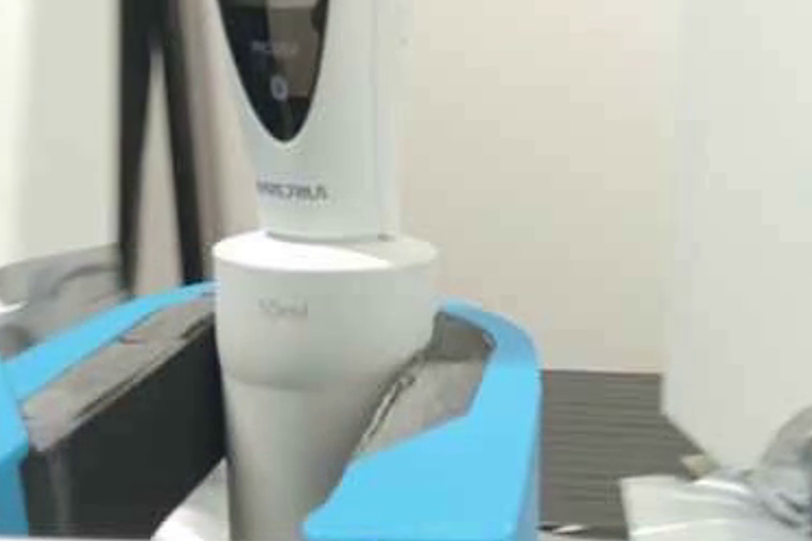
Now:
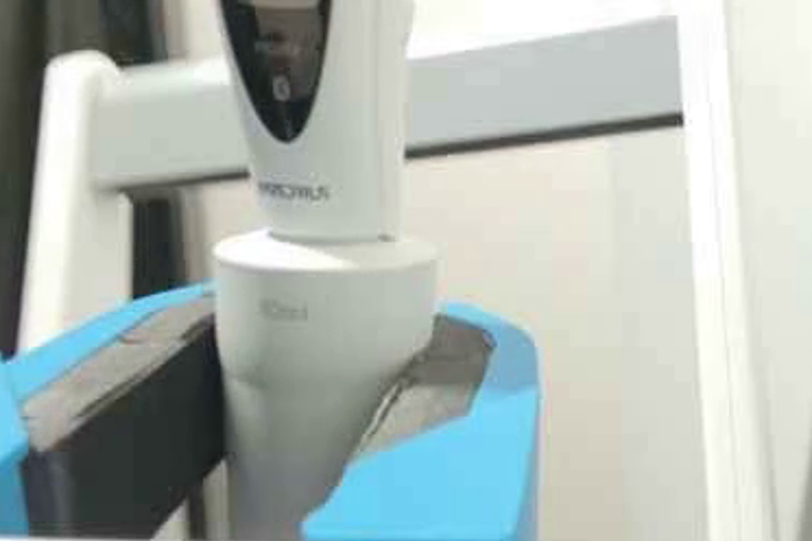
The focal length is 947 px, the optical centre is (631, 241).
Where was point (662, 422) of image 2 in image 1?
[720, 220]
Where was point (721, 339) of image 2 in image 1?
out of view
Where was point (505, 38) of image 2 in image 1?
out of view
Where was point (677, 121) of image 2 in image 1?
out of view
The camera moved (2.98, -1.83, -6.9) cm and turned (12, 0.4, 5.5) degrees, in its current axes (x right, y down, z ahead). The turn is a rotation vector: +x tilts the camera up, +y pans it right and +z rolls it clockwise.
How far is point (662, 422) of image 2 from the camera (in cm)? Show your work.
Same point in image 1: (720, 220)
Lens distortion: small
Corrected for the turn = (720, 220) rotated by (-12, -0.4, -5.5) degrees = (722, 412)
Disparity in x = 722 - 662 = 60 px
Pixels from centre = 722 - 631 = 91 px
Depth = (focal length * move right - pixels from centre * move ahead) / disparity = (947 * 2.98 - 91 * (-6.9)) / 60 = (2822.06 - (-627.9)) / 60 = 3449.96 / 60 = 57.5 cm
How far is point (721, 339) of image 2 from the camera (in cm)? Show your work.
Same point in image 1: out of view, so can't triangulate
Estimated depth ~ 32.2 cm
